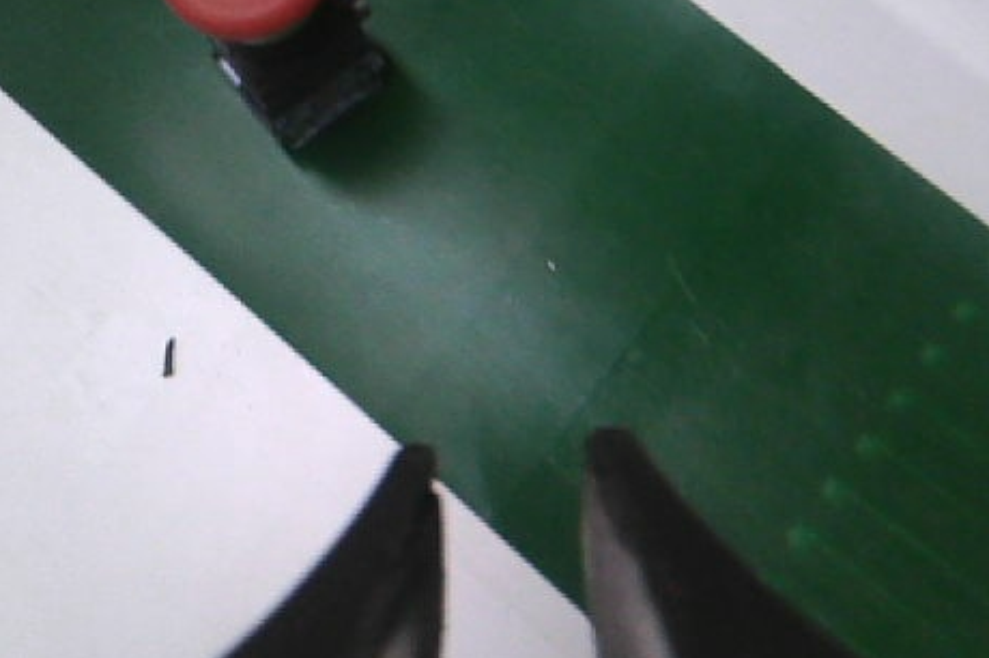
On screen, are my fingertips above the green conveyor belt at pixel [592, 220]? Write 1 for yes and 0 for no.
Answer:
0.
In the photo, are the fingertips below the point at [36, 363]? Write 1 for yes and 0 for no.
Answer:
1.
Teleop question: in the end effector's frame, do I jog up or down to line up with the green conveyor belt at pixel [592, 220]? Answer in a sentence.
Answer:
The gripper should go down.
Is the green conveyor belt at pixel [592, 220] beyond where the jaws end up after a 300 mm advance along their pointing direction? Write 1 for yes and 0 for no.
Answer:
0
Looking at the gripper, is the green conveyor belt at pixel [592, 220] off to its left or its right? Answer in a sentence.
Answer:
I'd say right.
